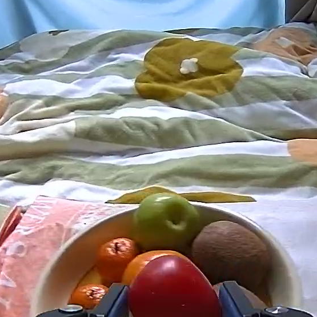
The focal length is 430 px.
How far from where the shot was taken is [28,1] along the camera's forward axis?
1.492 metres

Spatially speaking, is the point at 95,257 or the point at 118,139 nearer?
the point at 95,257

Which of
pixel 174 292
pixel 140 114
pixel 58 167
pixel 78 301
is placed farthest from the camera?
pixel 140 114

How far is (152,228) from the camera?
32.4 cm

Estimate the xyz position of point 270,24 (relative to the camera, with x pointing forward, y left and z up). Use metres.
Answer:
(1.498, -0.410, 0.506)

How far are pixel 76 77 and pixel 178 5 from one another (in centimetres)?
59.2

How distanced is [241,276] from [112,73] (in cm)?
84.0

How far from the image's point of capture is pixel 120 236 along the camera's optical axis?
365mm

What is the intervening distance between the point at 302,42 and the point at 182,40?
35.8 cm

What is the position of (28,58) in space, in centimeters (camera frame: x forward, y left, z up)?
(126.9, 40.7, 31.9)

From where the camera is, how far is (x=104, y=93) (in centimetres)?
100.1

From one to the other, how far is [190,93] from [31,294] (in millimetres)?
667

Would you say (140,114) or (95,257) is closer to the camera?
(95,257)

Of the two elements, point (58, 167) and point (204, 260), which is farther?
point (58, 167)

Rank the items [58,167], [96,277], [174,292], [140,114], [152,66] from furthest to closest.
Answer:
[152,66]
[140,114]
[58,167]
[96,277]
[174,292]

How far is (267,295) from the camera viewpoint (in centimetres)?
30.4

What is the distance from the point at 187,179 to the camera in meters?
0.738

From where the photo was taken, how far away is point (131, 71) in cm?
105.9

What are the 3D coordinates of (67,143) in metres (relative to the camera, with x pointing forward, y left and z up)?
(0.856, 0.185, 0.032)

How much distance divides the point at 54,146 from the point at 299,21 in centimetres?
91.3

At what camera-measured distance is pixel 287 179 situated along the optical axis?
0.693m

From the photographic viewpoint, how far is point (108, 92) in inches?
39.34

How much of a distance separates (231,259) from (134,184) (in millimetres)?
468
